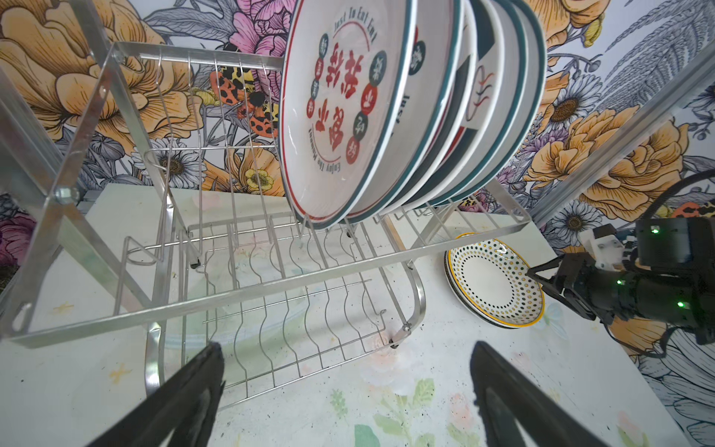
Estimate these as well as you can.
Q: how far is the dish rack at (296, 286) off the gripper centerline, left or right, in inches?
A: 1 in left.
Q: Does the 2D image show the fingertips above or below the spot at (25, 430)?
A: Above.
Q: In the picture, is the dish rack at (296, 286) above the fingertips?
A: Yes.
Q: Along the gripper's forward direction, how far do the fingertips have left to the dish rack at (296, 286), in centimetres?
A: Roughly 5 cm.
